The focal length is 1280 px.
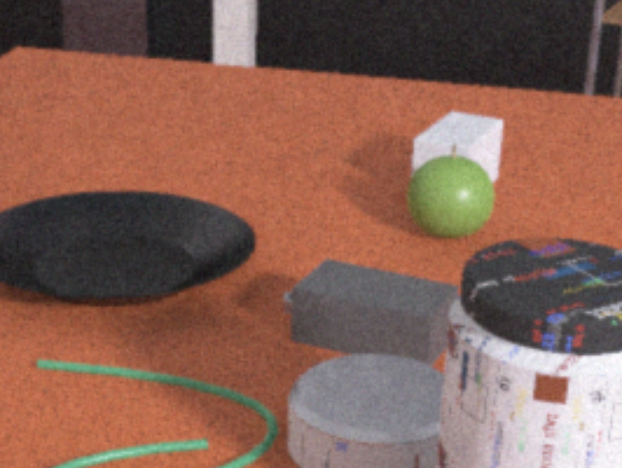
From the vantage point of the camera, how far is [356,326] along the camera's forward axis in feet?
2.341

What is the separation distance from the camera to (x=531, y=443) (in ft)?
1.532

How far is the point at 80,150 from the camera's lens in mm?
1036

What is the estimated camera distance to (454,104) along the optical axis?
1.198m

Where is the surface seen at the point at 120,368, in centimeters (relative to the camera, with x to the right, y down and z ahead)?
(-10.2, 7.2, 68.9)

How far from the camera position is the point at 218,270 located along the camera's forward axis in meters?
0.790

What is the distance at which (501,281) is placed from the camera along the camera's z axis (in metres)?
0.479

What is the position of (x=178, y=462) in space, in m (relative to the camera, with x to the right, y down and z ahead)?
(-0.063, 0.110, 0.613)

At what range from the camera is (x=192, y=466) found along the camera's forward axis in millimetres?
609

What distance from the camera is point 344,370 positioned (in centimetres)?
63.0
